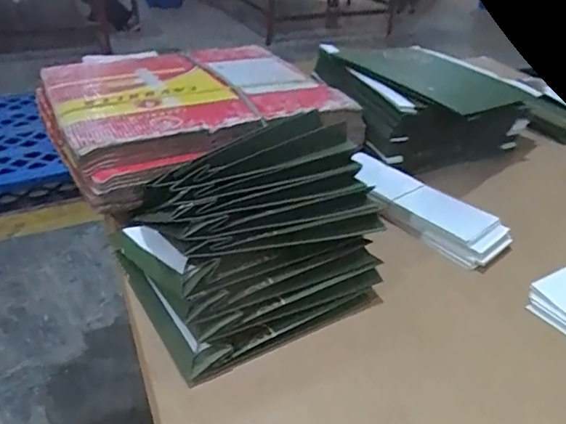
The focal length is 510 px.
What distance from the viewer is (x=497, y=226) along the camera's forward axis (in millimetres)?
770

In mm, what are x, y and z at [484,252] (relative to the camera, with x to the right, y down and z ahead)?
(295, 59, 743)

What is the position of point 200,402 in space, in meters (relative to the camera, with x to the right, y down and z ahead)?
(-0.089, 0.204, 0.542)

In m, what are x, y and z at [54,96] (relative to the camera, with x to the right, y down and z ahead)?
(-0.407, -0.206, 0.901)

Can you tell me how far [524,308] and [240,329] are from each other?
39.0cm

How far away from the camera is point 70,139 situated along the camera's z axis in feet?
2.444

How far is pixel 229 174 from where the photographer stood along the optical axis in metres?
0.630

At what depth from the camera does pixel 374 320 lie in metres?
0.647

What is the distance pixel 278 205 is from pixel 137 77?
50.7cm

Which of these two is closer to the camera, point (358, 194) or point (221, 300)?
point (221, 300)

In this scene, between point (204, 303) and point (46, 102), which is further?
point (46, 102)

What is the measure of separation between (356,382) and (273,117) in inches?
17.94

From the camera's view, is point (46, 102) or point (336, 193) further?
point (46, 102)

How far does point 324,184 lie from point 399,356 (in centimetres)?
23.2

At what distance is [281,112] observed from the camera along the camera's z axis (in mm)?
873

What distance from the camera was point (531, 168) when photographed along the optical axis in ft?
3.216

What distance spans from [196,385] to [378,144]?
540mm

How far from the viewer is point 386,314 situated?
0.656 m

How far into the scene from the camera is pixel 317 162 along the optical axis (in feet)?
2.198

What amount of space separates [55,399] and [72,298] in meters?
0.309

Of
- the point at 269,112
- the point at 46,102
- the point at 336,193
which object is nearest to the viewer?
the point at 336,193

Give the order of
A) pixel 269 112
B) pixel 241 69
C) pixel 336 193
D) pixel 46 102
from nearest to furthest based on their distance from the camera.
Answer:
pixel 336 193
pixel 269 112
pixel 46 102
pixel 241 69

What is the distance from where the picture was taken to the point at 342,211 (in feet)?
2.116
